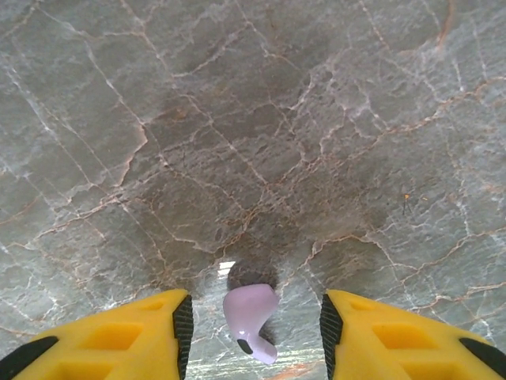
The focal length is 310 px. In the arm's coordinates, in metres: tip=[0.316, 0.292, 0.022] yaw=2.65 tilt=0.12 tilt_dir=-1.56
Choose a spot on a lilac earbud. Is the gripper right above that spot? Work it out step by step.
Lilac earbud: at (251, 313)
Going straight down, the gripper lands at: (257, 303)
Gap right in the picture ≈ -0.001 m
Gap up in the picture ≈ 0.000 m
Picture right, in the arm's axes = (cos(yaw), sin(yaw)) = (cos(2.65), sin(2.65)) = (-0.882, 0.472)
Picture up, in the arm's axes = (-sin(yaw), cos(yaw)) = (-0.472, -0.882)
Move = gap right × picture right + gap up × picture up = -0.001 × (-0.882, 0.472) + 0.000 × (-0.472, -0.882) = (0.001, 0.000) m
Goal = tip + move = (0.316, 0.292) + (0.001, 0.000) = (0.317, 0.292) m
Length of the move = √(0.001² + 0.000²) = 0.001 m
Lined up (within 0.02 m)? 0.001 < 0.02, so yes
